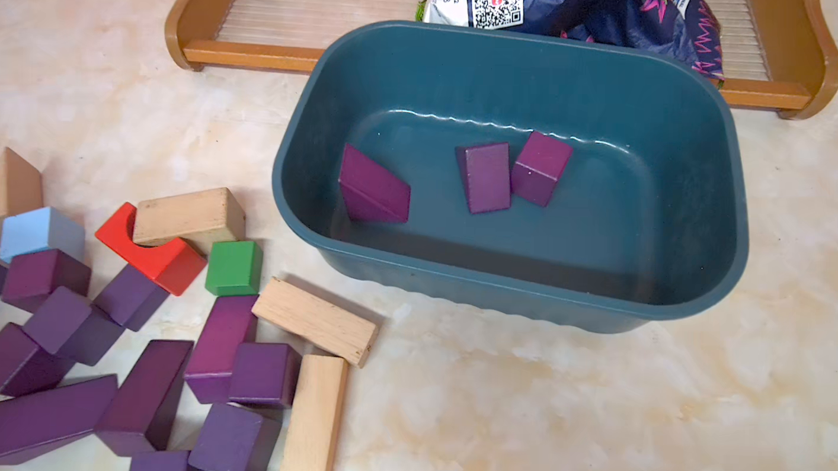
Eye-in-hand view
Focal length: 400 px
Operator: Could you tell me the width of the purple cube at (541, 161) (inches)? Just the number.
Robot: 1.2
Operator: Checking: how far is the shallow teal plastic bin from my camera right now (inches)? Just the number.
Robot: 10.3
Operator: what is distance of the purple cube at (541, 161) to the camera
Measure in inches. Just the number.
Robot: 10.3
